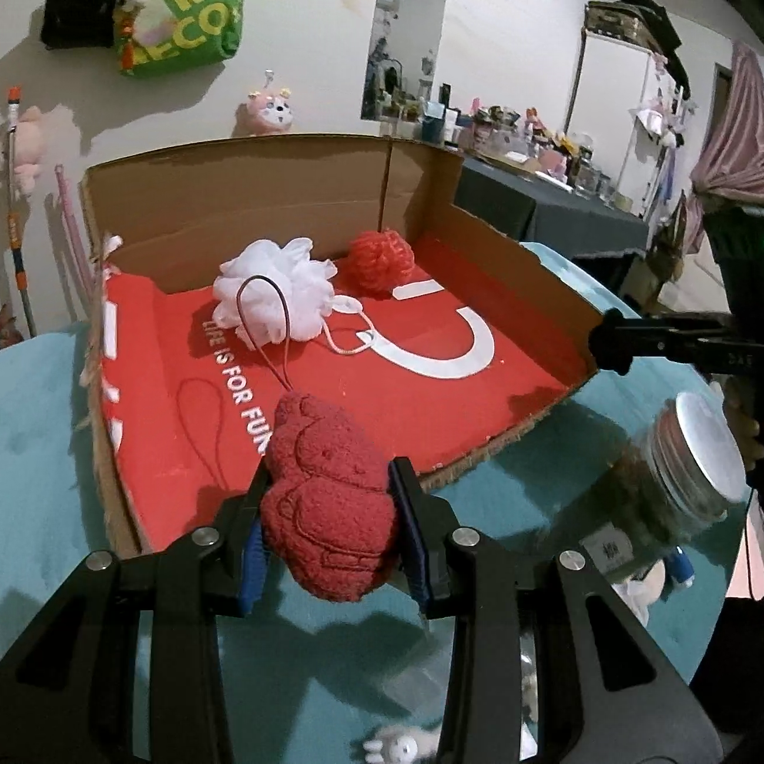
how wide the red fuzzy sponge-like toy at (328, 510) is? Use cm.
3.5 cm
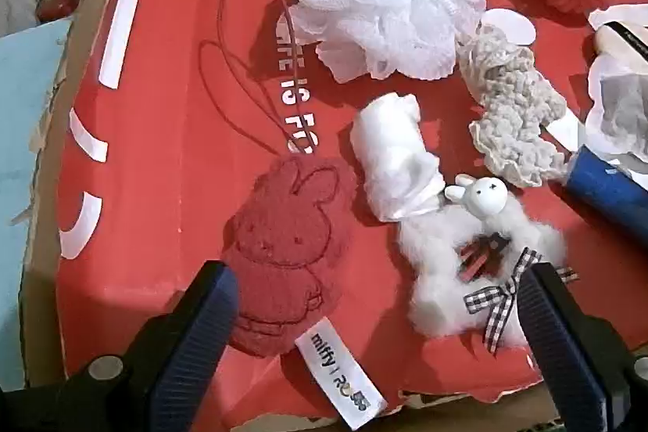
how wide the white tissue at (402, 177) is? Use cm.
2.5 cm
